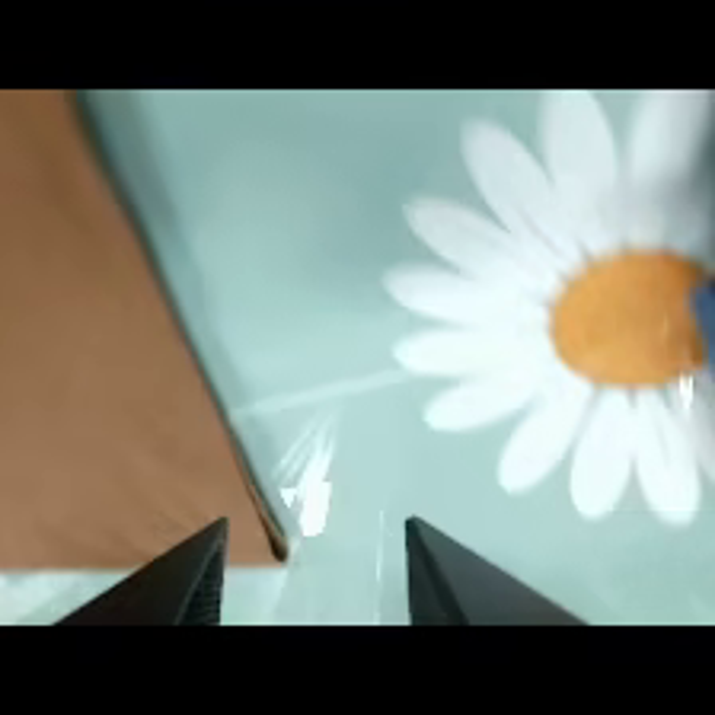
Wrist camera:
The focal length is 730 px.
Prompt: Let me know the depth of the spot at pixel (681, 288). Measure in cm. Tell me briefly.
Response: Looks like 18.0 centimetres.

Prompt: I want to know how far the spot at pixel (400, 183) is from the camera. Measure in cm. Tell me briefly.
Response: The spot at pixel (400, 183) sits about 19.1 centimetres away.

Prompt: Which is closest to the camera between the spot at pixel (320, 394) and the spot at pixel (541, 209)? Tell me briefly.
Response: The spot at pixel (541, 209) is closest.

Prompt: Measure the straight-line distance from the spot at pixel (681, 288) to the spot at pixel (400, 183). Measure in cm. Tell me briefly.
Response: Approximately 7.4 centimetres.

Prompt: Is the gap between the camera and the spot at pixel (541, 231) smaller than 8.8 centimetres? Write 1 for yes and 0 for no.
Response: 0

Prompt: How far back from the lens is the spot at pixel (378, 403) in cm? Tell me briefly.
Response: Its depth is about 23.3 centimetres.

